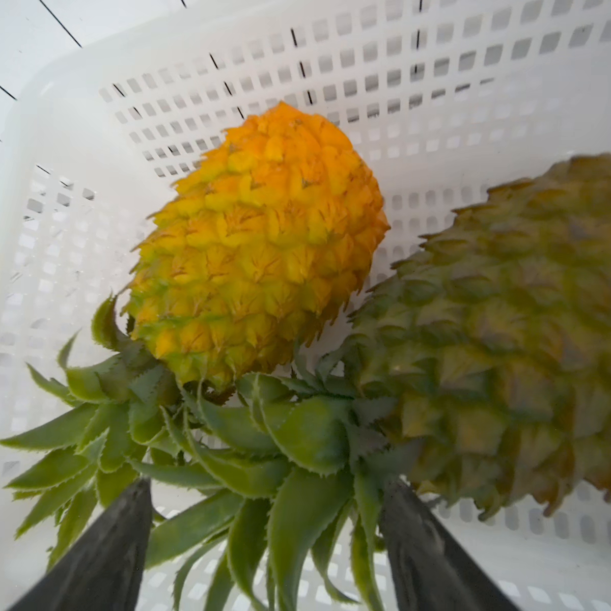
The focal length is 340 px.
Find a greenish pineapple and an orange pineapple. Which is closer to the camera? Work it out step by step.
Greenish pineapple: pixel (560, 328), depth ≈ 9.0 cm
Orange pineapple: pixel (258, 238), depth ≈ 14.2 cm
Comparison: 9.0 < 14.2
Answer: greenish pineapple
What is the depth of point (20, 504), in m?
0.189
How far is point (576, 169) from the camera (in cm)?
10.9
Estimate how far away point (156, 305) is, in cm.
15.3
